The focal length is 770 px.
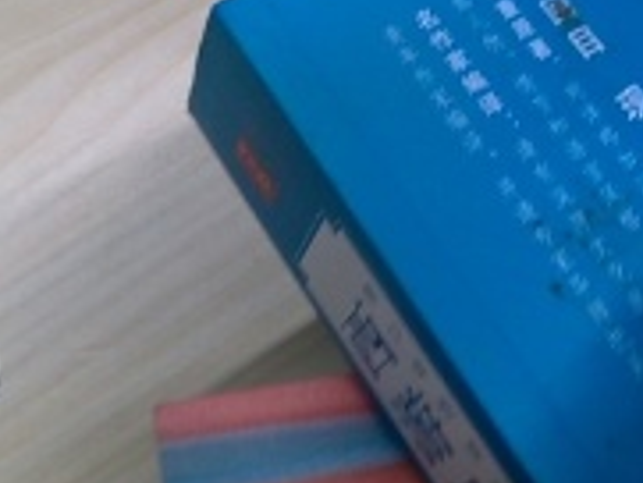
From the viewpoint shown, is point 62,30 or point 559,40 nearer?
point 559,40

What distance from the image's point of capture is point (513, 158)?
10.2 cm

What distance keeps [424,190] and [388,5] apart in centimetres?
2.8

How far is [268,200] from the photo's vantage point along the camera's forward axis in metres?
0.114

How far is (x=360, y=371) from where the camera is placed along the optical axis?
11.2cm

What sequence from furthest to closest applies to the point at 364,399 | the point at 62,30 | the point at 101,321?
the point at 62,30 > the point at 101,321 > the point at 364,399

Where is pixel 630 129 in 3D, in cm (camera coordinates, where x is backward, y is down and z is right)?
(-10.7, -1.5, 4.2)

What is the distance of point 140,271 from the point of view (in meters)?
0.186

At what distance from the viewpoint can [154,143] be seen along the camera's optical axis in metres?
0.200

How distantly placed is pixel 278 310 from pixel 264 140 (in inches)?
3.44

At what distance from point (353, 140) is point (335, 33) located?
0.016 meters

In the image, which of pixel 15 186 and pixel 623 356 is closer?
pixel 623 356

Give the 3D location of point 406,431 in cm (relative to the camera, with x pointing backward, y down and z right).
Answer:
(-10.8, 2.6, 1.2)

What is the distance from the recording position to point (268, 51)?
0.102 m

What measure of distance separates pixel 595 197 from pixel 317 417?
0.051m

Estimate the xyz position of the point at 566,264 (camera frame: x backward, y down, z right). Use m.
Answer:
(-0.099, 0.003, 0.031)

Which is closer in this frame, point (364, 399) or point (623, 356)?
point (623, 356)

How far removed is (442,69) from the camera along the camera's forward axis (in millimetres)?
105

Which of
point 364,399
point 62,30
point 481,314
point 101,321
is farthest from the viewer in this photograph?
point 62,30

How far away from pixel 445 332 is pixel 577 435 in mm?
19

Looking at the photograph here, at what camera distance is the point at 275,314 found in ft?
0.619

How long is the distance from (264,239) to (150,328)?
3.6 centimetres

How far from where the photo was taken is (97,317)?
0.180 m
